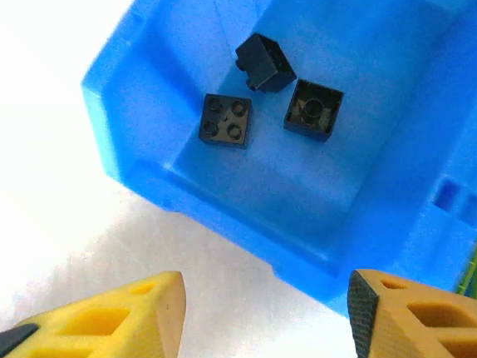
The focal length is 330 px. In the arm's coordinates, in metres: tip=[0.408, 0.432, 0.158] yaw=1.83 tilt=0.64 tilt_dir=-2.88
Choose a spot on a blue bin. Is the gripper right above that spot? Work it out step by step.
Blue bin: at (424, 43)
Spot straight below the gripper: (267, 259)
Offset right in the image ~ 0.118 m
Offset up in the image ~ 0.149 m
Image right, in the arm's axes = (cos(yaw), sin(yaw)) = (cos(1.83), sin(1.83)) = (-0.256, 0.967)
Image up, in the arm's axes = (-sin(yaw), cos(yaw)) = (-0.967, -0.256)
Move = offset right * image right + offset up * image up = 0.118 * (-0.256, 0.967) + 0.149 * (-0.967, -0.256) = (-0.174, 0.076) m
New position = tip + move = (0.408, 0.432) + (-0.174, 0.076) = (0.234, 0.508) m
Length of the move = sqrt((-0.174)**2 + 0.076**2) = 0.190 m
Lined up (within 0.02 m)? 0.190 >= 0.02, so no
